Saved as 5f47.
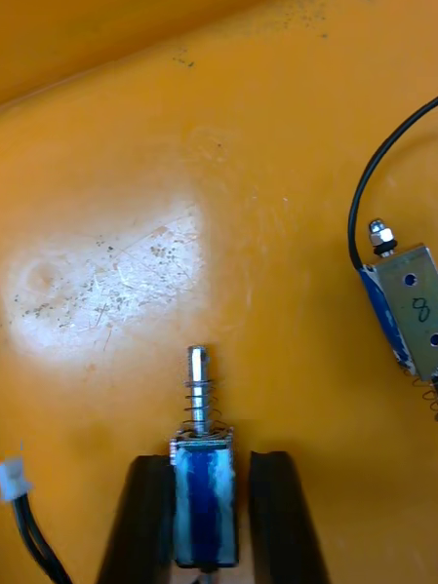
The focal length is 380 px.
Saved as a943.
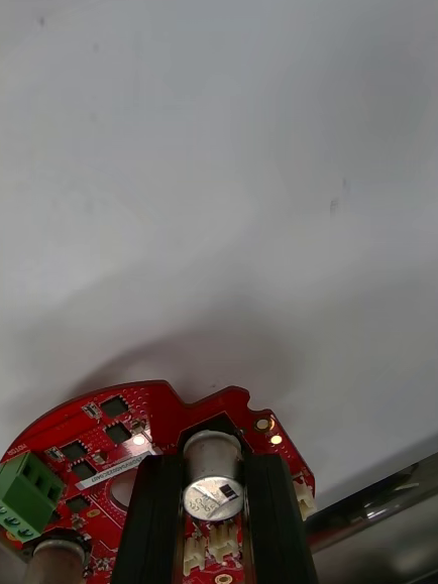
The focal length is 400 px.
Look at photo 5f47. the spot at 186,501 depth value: 0.095 metres.
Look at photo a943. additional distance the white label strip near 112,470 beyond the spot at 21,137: 0.022 metres.
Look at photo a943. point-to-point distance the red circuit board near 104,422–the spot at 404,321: 0.098 metres.
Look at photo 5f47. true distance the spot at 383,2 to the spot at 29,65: 0.100 metres.
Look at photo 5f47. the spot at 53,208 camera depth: 0.112 metres.
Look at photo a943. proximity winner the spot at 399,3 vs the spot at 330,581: The spot at 399,3.
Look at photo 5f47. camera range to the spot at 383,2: 0.103 metres.
